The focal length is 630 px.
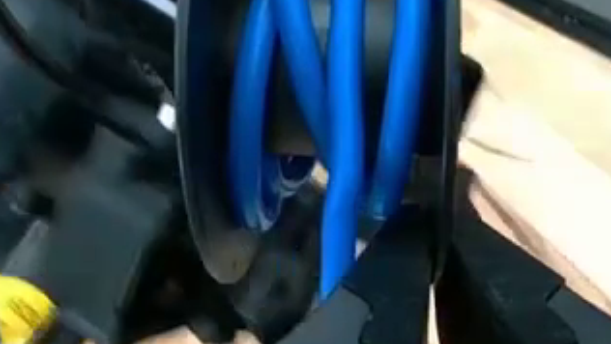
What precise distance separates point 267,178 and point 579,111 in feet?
0.902

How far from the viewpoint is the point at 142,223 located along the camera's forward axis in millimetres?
183

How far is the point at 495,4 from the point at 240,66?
361mm

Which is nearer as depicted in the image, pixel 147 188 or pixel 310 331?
pixel 310 331

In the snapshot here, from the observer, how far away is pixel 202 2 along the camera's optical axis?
0.328ft

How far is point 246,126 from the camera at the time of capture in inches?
4.22

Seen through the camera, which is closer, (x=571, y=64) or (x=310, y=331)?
(x=310, y=331)

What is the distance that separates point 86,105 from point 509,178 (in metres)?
0.239

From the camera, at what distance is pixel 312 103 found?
0.104m

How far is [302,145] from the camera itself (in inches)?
4.49

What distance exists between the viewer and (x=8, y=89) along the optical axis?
0.692ft

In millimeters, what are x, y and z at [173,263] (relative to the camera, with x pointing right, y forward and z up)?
(-39, 193, -27)

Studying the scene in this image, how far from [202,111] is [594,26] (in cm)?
32.1

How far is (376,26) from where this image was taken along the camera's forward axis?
10.7 centimetres

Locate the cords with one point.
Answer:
[321, 72]

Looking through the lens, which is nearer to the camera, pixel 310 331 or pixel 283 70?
pixel 310 331

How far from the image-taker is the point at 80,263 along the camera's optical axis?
19.3 centimetres

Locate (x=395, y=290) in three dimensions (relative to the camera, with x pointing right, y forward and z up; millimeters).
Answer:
(11, 73, -14)
